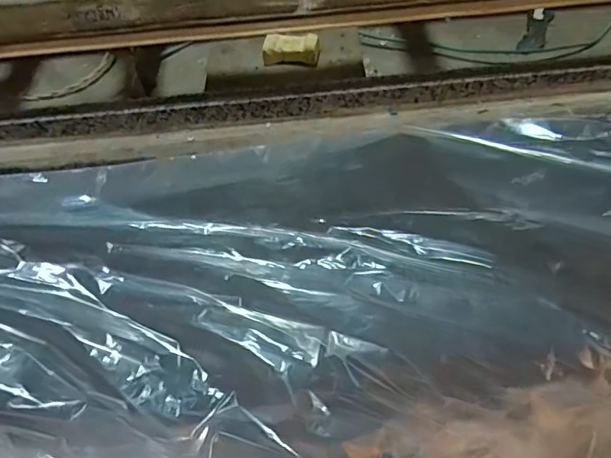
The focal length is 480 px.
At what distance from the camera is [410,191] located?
13.68 inches

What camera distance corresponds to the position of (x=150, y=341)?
320mm

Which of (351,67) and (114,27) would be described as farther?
(351,67)

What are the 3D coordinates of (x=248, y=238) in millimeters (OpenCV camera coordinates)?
(-41, 7, 340)

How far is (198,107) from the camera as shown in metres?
0.414

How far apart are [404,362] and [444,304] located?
4.7 centimetres

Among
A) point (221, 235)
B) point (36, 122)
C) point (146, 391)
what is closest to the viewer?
point (146, 391)

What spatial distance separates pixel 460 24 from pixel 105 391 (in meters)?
0.457

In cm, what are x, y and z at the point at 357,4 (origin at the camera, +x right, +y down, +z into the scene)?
(3.8, -16.6, 35.2)

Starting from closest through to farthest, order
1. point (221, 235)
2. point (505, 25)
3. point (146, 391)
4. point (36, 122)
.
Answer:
1. point (146, 391)
2. point (221, 235)
3. point (36, 122)
4. point (505, 25)

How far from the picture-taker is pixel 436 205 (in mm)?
346

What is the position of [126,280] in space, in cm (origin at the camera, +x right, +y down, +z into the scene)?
(-12.8, 3.7, 34.0)

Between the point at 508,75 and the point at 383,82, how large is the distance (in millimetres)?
106

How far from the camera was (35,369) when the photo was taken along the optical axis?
12.08 inches

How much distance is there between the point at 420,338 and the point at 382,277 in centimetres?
4.7

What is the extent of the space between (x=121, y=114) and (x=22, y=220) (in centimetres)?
12.8

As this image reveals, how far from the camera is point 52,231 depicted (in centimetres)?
35.0

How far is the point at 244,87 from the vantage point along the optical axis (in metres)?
0.426

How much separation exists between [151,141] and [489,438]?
0.371 meters

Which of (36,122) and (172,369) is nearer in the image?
(172,369)

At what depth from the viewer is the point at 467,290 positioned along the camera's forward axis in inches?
12.87

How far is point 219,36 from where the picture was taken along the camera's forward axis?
1.209 ft

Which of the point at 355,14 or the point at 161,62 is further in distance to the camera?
the point at 161,62
